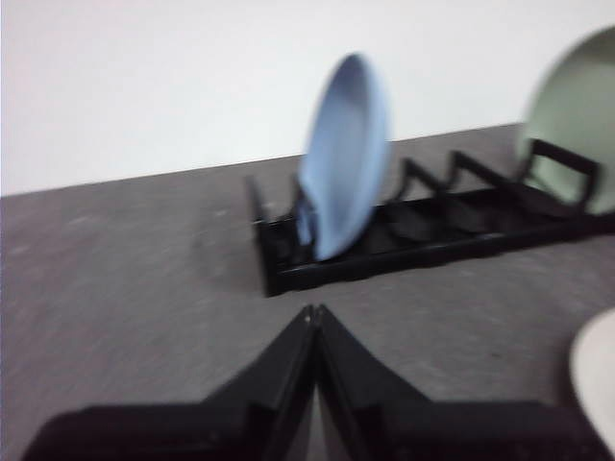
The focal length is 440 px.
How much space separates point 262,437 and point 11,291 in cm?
47.7

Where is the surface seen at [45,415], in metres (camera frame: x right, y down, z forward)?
(-0.183, 0.126, 0.298)

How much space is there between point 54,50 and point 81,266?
0.344 meters

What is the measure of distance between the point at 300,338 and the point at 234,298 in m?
0.307

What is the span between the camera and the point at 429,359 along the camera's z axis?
0.321 meters

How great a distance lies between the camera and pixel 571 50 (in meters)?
0.504

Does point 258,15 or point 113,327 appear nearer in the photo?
point 113,327

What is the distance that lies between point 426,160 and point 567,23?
1.262ft

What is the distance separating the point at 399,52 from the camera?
0.728 metres

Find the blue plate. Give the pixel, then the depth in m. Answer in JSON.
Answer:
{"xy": [346, 158], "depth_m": 0.448}

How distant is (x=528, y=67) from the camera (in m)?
0.800

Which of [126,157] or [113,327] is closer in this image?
[113,327]

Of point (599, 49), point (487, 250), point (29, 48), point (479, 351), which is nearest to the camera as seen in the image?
point (479, 351)

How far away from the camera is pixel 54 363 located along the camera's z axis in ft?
1.124

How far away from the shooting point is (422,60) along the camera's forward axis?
745 mm

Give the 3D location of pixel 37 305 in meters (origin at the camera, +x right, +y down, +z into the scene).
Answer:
(-0.260, 0.070, 0.412)

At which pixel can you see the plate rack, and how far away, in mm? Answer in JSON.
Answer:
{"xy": [423, 235], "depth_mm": 433}

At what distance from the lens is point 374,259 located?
0.412 meters

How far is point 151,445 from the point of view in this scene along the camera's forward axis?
5.2 centimetres
